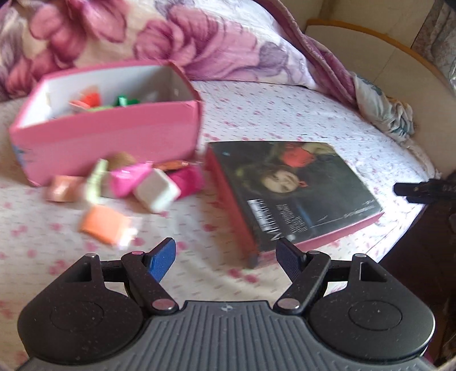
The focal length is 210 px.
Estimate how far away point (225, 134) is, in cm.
42.2
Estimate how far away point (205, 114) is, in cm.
46.2
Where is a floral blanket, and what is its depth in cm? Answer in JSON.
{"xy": [171, 37], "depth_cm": 44.1}
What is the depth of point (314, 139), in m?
0.503
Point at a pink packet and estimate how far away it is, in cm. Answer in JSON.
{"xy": [127, 177], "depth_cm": 25.3}
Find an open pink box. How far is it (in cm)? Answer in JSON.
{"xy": [108, 140], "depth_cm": 24.9}
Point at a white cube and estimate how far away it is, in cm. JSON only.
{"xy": [156, 192], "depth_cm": 25.9}
